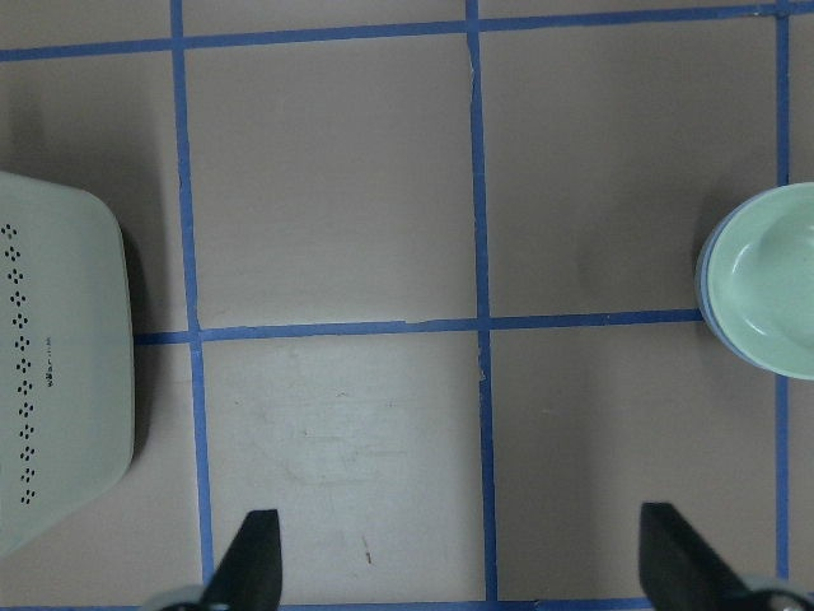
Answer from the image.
find the forward offset of the green bowl at column 763, row 280 from the fingertips along the gripper's axis
Give it in meters. Roughly is fine.
0.31m

The green bowl at column 763, row 280 is on the left or the right of the end effector?
Right

Would the jaws have to travel up or down in the wrist-cam image to be aimed directly at the green bowl at column 763, row 280?
Up

